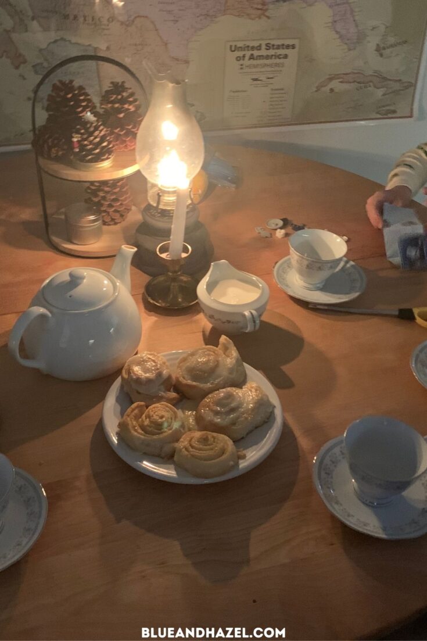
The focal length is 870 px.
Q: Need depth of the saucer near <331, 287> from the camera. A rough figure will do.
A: ~5 feet
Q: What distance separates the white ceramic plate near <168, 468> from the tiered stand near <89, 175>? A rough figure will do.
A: ~2 feet
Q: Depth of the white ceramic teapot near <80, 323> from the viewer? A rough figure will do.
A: ~4 feet
